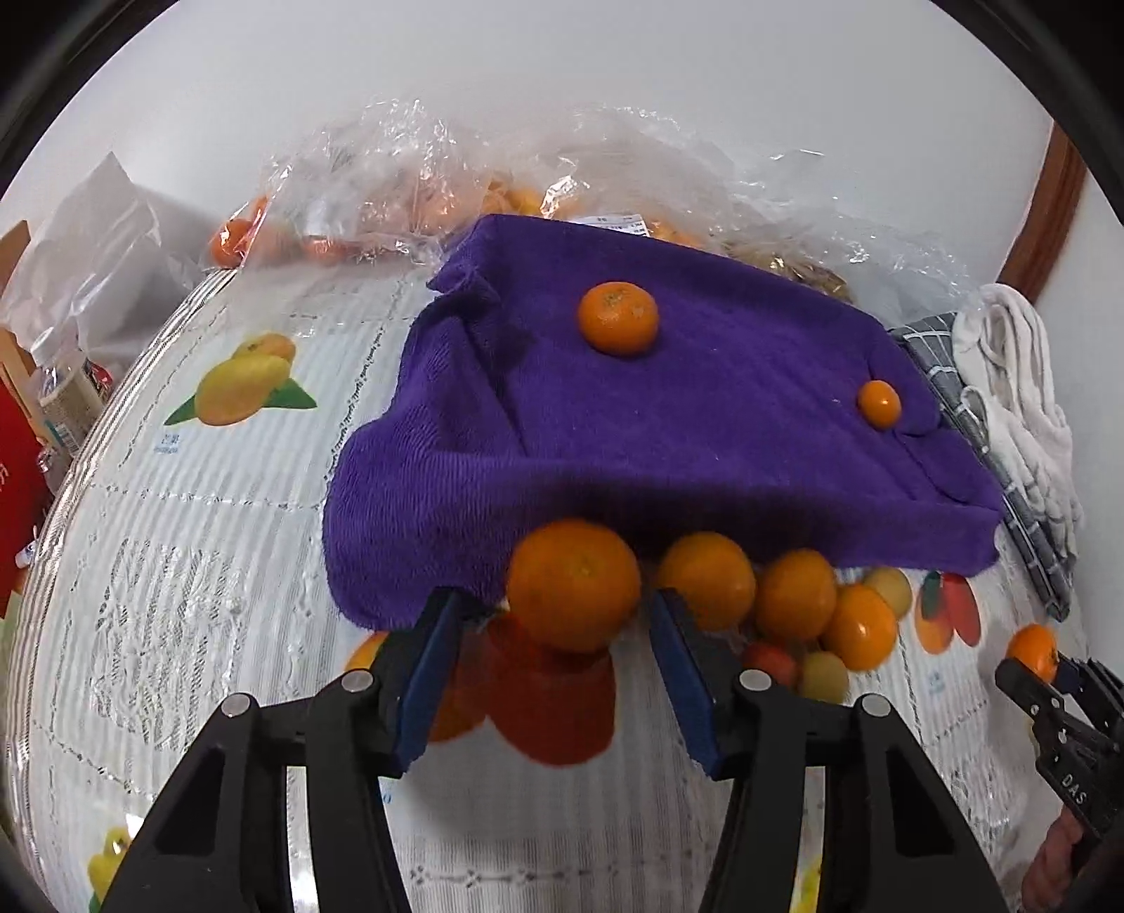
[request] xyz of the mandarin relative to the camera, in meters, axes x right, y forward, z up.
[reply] (0.030, 0.192, 0.080)
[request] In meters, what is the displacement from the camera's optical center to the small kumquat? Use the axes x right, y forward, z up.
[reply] (0.205, 0.214, 0.054)
